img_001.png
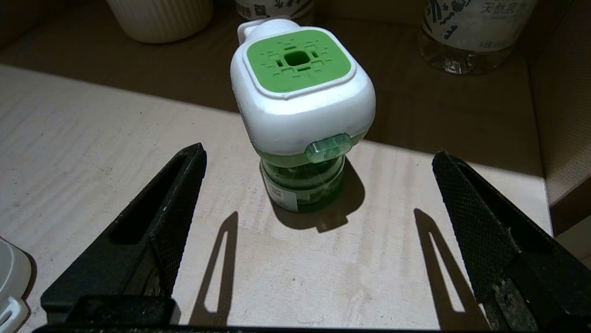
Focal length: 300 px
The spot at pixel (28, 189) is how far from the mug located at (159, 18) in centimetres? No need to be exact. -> approx. 16 cm
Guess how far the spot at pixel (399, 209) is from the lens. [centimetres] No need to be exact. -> approx. 16 cm
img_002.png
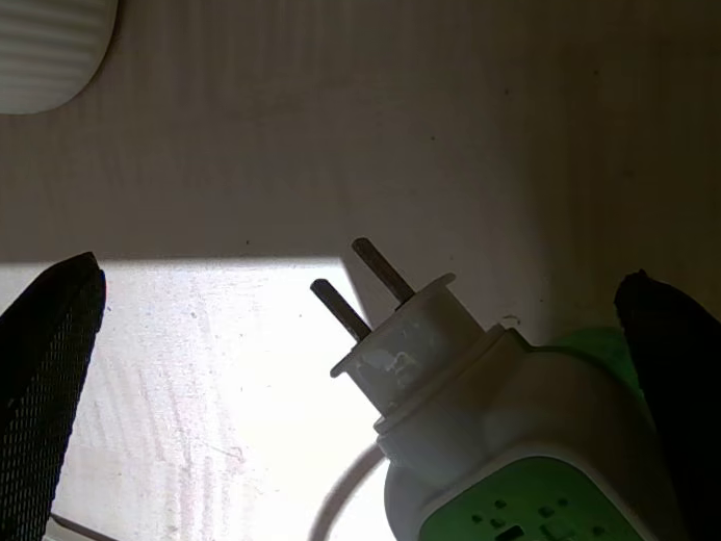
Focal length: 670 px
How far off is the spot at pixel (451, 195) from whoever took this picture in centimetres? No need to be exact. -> approx. 19 cm
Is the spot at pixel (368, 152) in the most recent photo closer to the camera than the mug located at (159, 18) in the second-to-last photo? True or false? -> true
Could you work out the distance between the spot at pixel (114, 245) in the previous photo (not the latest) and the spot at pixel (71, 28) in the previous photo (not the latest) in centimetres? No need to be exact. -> approx. 34 cm
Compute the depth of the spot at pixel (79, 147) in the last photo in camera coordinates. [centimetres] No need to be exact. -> approx. 24 cm
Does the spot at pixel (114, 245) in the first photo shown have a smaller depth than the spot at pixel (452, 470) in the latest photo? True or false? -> true
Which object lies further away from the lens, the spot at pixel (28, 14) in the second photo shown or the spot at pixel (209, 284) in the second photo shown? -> the spot at pixel (209, 284) in the second photo shown
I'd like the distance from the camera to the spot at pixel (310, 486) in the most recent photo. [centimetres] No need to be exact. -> approx. 23 cm
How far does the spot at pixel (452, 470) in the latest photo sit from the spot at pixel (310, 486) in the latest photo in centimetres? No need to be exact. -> approx. 12 cm
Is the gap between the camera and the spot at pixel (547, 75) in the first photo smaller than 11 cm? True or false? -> false
